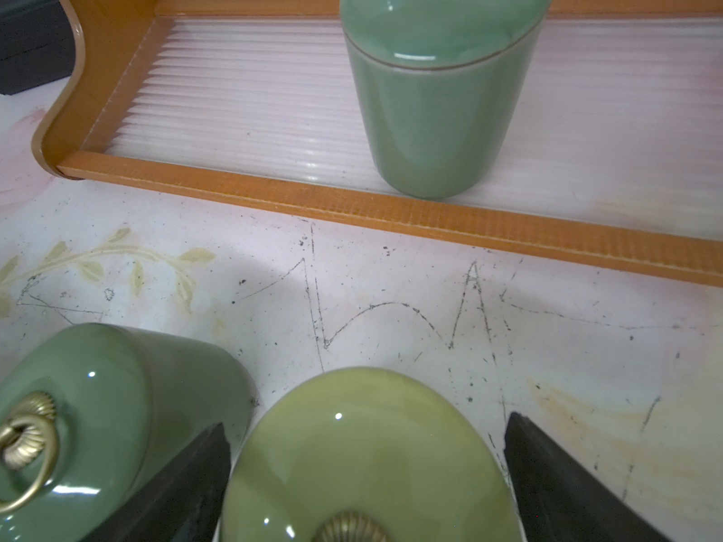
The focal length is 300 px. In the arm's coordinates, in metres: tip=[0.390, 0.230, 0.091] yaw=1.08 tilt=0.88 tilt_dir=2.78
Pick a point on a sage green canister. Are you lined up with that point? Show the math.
Sage green canister: pixel (439, 57)
Where the gripper would land if lowered straight down: (386, 424)
Offset right in the image ≈ 0.029 m
Offset up in the image ≈ 0.111 m
Image right, in the arm's axes = (cos(yaw), sin(yaw)) = (cos(1.08), sin(1.08)) = (0.471, 0.882)
Image up, in the arm's axes = (-sin(yaw), cos(yaw)) = (-0.882, 0.471)
Move = offset right * image right + offset up * image up = 0.029 * (0.471, 0.882) + 0.111 * (-0.882, 0.471) = (-0.084, 0.078) m
Goal = tip + move = (0.390, 0.230) + (-0.084, 0.078) = (0.306, 0.308) m
Length of the move = sqrt((-0.084)^2 + 0.078^2) = 0.115 m
Lined up (within 0.02 m)? 0.115 >= 0.02, so no
